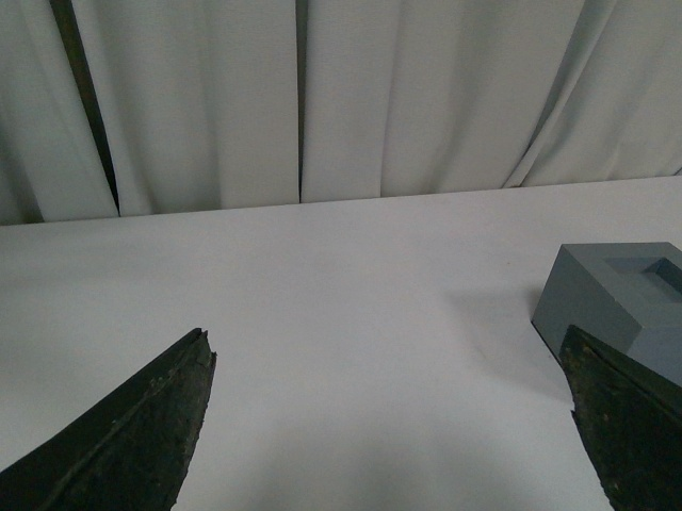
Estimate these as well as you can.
**Question:** what is distance of the point at column 281, row 467 to the camera
Give it in inches. Roughly is fine.
**Answer:** approx. 11in

**Question:** Please tell me the depth of the point at column 491, row 46 as seen from the camera. Give it in inches. Roughly is fine.
**Answer:** approx. 18in

**Question:** How much is the distance from the point at column 491, row 46 to the point at column 305, row 312 (inches)? Roughly is fine.
**Answer:** approx. 14in

